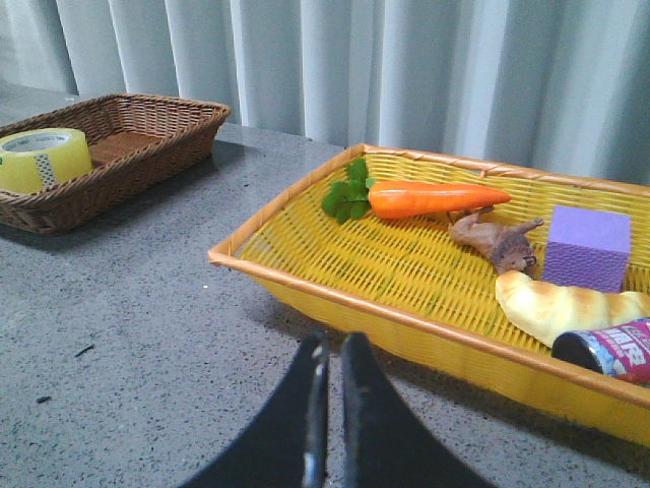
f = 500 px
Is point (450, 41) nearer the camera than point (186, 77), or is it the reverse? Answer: point (450, 41)
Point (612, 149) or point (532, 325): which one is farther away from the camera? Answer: point (612, 149)
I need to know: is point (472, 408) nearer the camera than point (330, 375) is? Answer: nope
